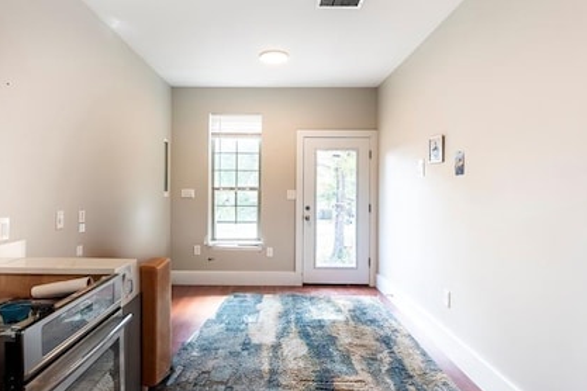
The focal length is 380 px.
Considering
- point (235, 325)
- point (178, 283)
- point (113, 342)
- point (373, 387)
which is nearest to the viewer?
point (113, 342)

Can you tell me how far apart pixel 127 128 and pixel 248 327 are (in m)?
2.06

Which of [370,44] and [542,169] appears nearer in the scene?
[542,169]

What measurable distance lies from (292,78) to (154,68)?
154 cm

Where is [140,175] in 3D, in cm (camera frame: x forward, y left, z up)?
(363, 153, 20)

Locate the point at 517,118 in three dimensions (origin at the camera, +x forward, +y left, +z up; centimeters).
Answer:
(208, -117, 41)

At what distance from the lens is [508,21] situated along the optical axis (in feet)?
7.03

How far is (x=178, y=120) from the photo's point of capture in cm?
472

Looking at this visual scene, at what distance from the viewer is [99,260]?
1.90 meters

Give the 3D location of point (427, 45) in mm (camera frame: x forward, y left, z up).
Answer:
(3283, -1124, 1281)

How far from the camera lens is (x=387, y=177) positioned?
4477mm

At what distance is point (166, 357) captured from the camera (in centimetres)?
237

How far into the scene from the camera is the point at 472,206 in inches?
101

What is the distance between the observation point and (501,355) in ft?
7.34

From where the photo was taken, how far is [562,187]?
1771 mm

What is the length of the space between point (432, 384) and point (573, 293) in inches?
43.6

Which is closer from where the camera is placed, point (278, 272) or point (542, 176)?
point (542, 176)

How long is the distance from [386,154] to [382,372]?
260cm

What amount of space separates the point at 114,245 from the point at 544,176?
2.95m

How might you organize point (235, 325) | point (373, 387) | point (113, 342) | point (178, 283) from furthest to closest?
1. point (178, 283)
2. point (235, 325)
3. point (373, 387)
4. point (113, 342)

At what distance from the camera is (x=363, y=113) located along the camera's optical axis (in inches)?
191

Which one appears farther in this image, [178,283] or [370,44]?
[178,283]

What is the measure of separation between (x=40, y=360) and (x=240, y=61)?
10.4 feet
